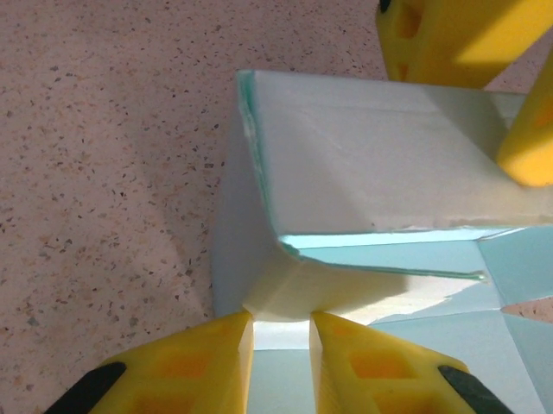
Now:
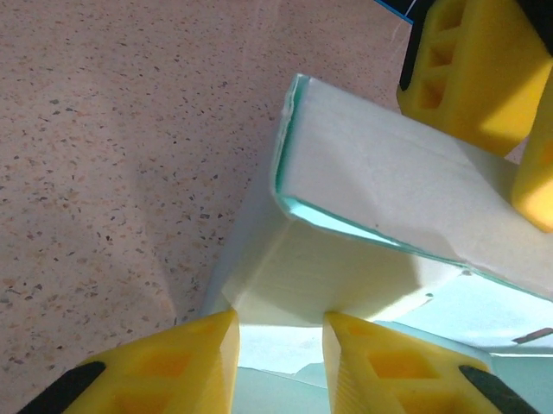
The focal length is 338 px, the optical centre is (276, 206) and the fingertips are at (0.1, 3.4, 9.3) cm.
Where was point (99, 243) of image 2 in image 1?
[115, 199]
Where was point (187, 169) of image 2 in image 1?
[188, 121]
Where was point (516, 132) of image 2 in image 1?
[504, 54]
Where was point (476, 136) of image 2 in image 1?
[450, 72]
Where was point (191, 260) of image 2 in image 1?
[199, 208]
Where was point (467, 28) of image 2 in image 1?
out of view
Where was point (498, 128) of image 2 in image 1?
[481, 55]
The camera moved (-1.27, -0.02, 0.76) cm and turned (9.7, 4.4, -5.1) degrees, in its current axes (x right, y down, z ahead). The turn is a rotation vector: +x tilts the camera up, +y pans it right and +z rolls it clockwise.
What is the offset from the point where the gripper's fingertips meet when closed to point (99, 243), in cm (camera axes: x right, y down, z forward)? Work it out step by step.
In image 1: (115, 199)
Lens distortion: small
Without the rotation = (115, 199) rotated by (-9.7, -4.4, 5.1) degrees = (79, 241)
Shift in x = 79 - 99 = -20 px
Pixels from centre = 79 - 276 = -197 px
Depth = (focal length * move right - pixels from centre * move ahead) / shift = (338 * (-1.27) - (-197) * 0.76) / (-20) = (-429.26 - (-149.72)) / (-20) = -279.54 / (-20) = 14.0 cm
Right of the camera = (x - centre x) * depth / focal length = (99 - 276) * 14.0 / 338 = -7.3 cm
Down from the camera = (y - centre y) * depth / focal length = (243 - 206) * 14.0 / 338 = 1.5 cm
From the fingertips = (right, down, depth) - fingertips = (-7.3, 1.5, 14.0) - (0.1, 3.4, 9.3) = (-7.4, -1.9, 4.7) cm
If I closed now, would that point be between the fingertips? no
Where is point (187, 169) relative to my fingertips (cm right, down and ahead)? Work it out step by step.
In image 1: (188, 121)
Lens distortion: small
Without the rotation = (188, 121) rotated by (-9.7, -4.4, 5.1) degrees = (168, 170)
Shift in x = 168 - 187 = -19 px
Pixels from centre = 168 - 276 = -108 px
Depth = (focal length * move right - pixels from centre * move ahead) / shift = (338 * (-1.27) - (-108) * 0.76) / (-19) = (-429.26 - (-82.08)) / (-19) = -347.18 / (-19) = 18.3 cm
Right of the camera = (x - centre x) * depth / focal length = (187 - 276) * 18.3 / 338 = -4.8 cm
Down from the camera = (y - centre y) * depth / focal length = (169 - 206) * 18.3 / 338 = -2.0 cm
From the fingertips = (right, down, depth) - fingertips = (-4.8, -2.0, 18.3) - (0.1, 3.4, 9.3) = (-4.9, -5.4, 9.0) cm
If I closed now, would that point be between the fingertips? no
